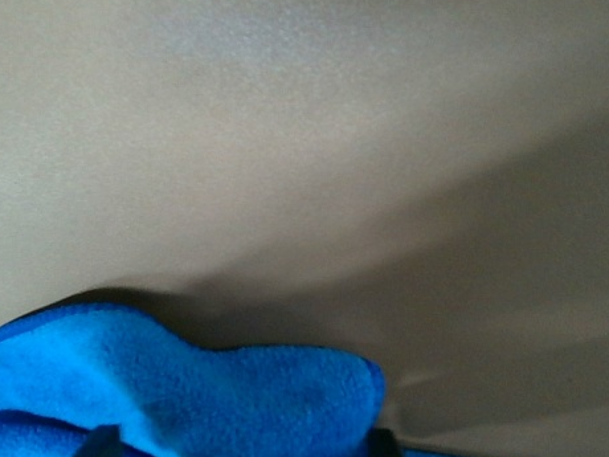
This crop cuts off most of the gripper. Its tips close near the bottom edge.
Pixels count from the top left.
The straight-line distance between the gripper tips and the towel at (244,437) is 2.1 centimetres.
